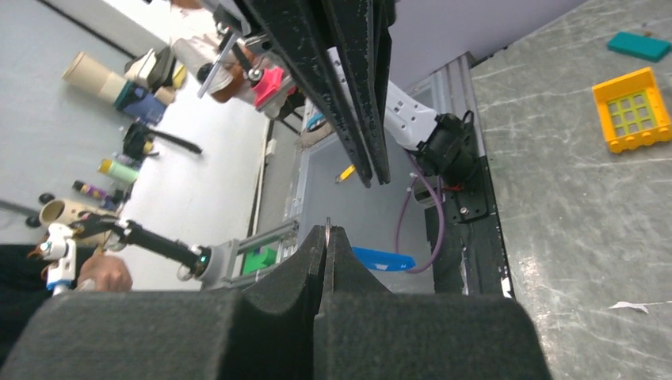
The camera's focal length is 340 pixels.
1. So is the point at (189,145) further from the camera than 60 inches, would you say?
Yes.
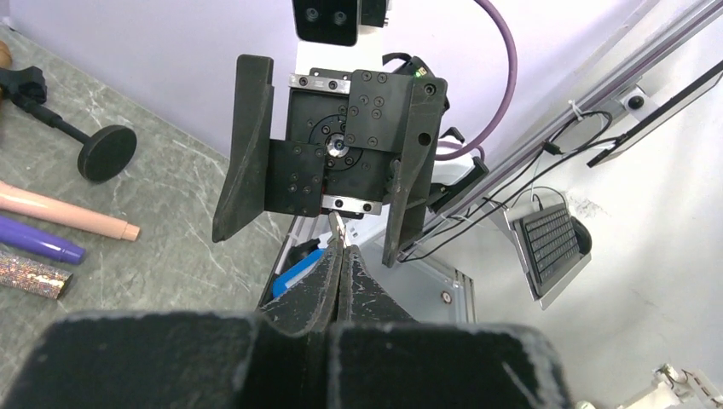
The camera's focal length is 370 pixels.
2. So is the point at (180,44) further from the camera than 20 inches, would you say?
Yes.
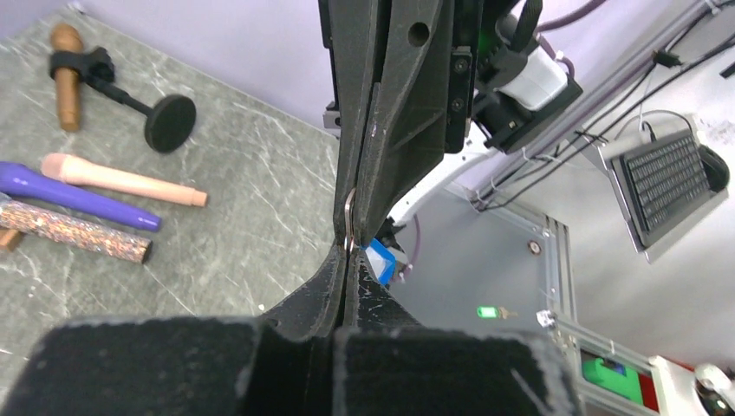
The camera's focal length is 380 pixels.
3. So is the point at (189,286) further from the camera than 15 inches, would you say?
Yes.
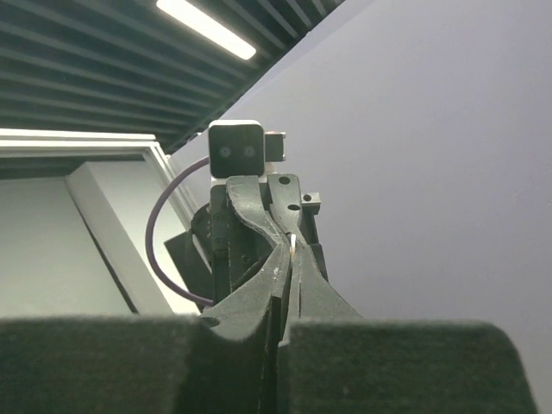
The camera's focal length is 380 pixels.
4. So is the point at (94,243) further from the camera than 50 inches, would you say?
Yes.
